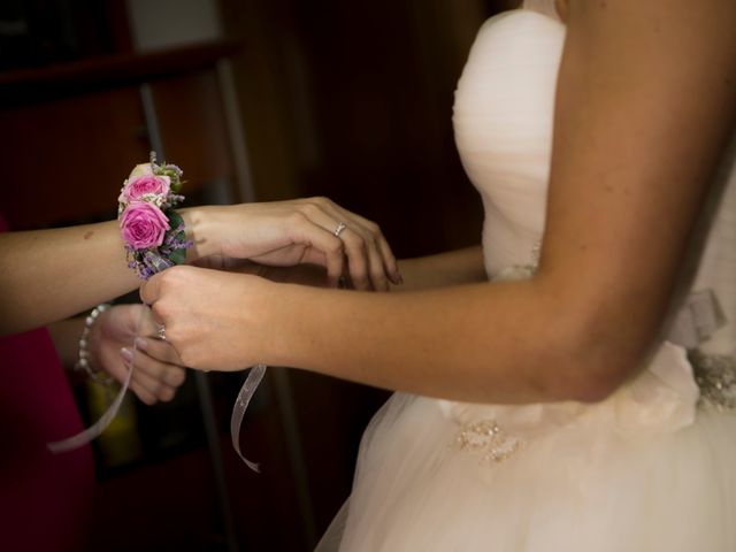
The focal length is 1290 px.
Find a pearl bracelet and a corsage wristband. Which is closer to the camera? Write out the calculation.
Pearl bracelet: at (83, 342), depth ≈ 115.3 cm
Corsage wristband: at (152, 217), depth ≈ 88.3 cm
Depths: 88.3 < 115.3
Answer: corsage wristband
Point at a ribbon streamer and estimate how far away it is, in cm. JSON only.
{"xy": [105, 416], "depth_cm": 100.8}
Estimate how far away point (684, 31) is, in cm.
73.1
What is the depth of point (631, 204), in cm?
74.1
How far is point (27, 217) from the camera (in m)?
1.33
